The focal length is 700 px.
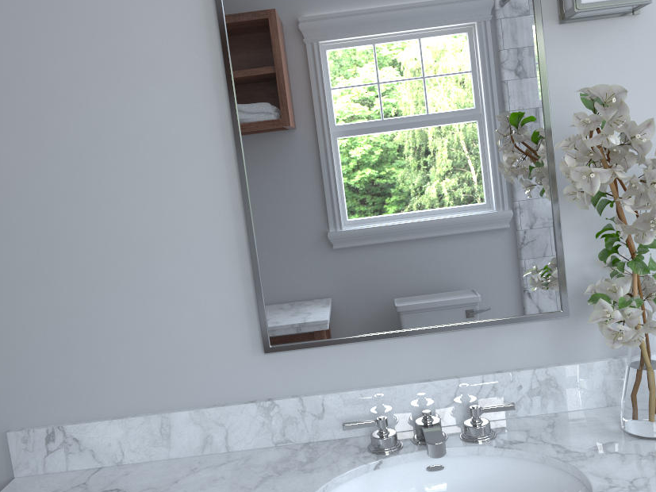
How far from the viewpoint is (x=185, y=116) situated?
157 cm

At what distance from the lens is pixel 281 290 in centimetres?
158

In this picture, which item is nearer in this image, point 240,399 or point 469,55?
point 469,55

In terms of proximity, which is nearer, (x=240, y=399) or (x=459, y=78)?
(x=459, y=78)

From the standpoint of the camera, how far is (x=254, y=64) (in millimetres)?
1523

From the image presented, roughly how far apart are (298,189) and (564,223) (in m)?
0.60

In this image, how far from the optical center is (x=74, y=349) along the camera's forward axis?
1642 mm

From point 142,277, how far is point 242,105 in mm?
452

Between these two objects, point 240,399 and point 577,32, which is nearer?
point 577,32

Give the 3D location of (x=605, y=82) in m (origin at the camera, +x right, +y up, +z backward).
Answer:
(0.61, 0.36, -1.53)

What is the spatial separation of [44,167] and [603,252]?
4.02 ft

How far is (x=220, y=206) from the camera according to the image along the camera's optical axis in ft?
5.22

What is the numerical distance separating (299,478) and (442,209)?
0.65 m

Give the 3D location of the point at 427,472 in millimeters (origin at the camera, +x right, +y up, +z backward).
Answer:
(213, -487, -1512)

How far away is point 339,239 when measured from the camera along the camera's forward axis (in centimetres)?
156

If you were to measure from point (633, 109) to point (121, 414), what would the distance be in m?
1.35

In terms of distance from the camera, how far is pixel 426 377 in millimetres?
1623

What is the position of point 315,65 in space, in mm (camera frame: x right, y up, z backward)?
(-27, 391, -1519)

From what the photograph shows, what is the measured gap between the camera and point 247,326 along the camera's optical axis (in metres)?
1.62

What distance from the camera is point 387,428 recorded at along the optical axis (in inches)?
60.7

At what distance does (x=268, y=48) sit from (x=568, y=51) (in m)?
0.66
